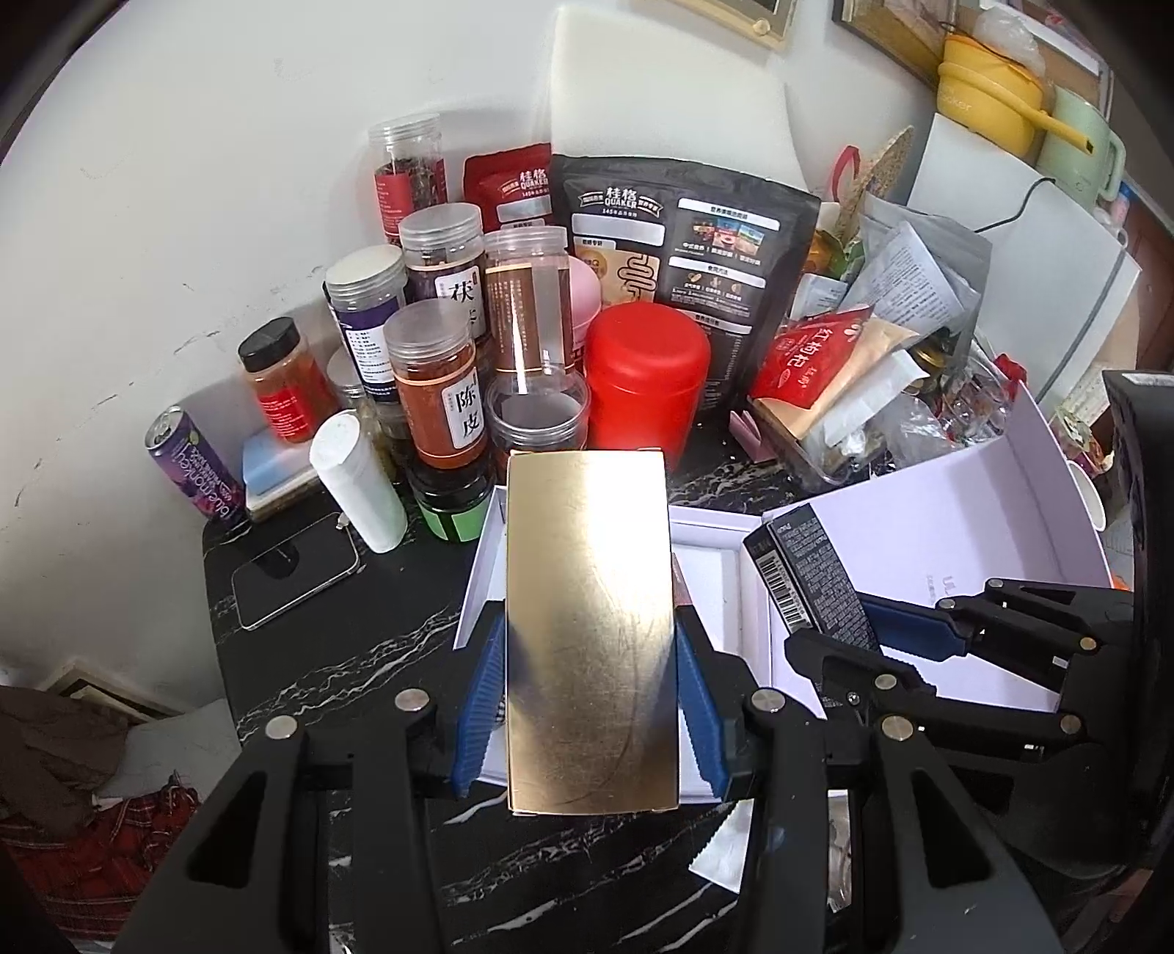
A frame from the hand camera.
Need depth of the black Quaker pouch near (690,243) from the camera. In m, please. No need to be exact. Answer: 0.33 meters
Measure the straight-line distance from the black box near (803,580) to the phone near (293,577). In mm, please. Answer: 411 millimeters
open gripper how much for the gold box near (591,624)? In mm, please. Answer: 42 millimeters
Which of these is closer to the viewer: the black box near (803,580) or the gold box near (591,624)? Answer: the gold box
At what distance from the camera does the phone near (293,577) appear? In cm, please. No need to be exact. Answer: 35 centimeters
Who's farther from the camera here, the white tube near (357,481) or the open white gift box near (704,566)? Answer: the open white gift box
